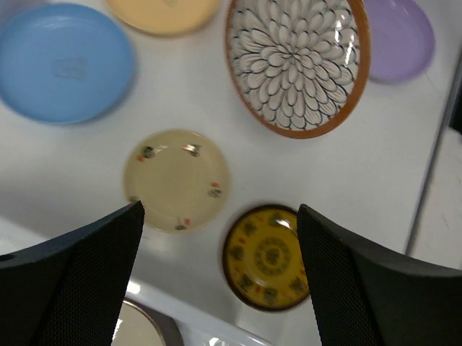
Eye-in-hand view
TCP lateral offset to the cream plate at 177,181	2.9 inches to the left
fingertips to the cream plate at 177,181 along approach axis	6.9 inches
